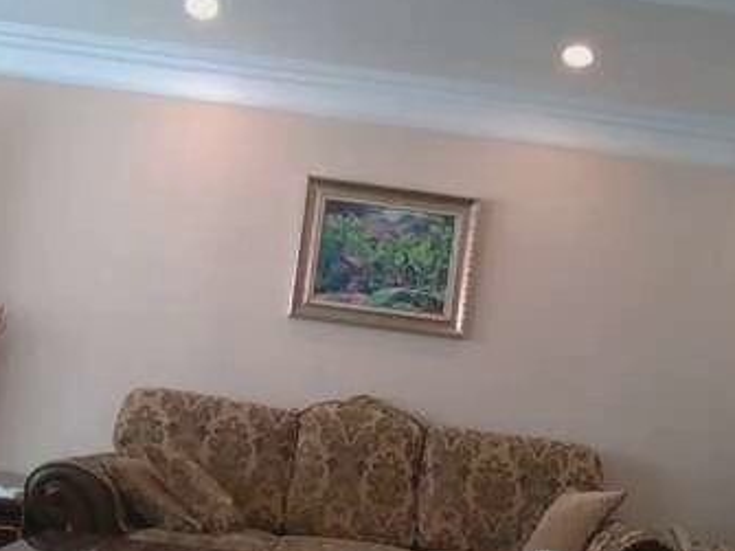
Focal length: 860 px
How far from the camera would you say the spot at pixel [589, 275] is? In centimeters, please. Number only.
401.7
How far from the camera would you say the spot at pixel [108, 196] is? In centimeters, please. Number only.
400.4
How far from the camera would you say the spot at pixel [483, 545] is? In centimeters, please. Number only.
341.4
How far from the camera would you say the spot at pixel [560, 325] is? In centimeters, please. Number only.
397.1
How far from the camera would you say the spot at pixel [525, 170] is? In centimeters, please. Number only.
409.2
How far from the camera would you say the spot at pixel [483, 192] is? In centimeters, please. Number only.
406.7
